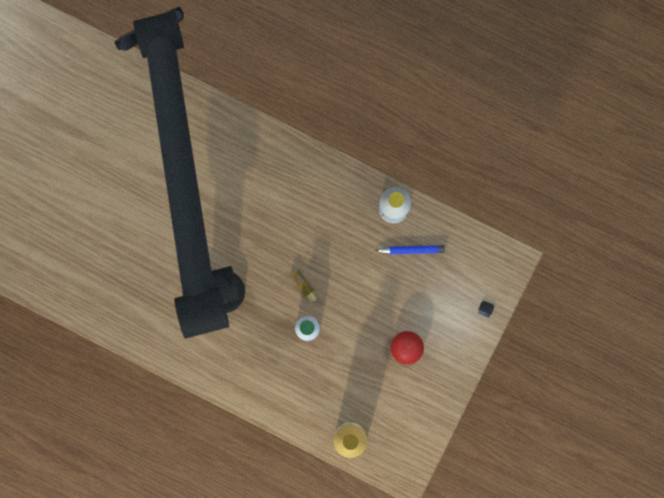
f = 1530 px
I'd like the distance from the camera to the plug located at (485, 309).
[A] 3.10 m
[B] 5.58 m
A
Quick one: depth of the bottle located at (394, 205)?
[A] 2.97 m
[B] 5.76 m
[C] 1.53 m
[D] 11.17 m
A
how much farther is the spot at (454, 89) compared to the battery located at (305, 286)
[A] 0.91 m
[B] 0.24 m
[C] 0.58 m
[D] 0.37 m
A
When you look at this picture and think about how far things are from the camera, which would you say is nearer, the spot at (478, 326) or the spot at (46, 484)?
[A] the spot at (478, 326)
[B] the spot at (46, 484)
A
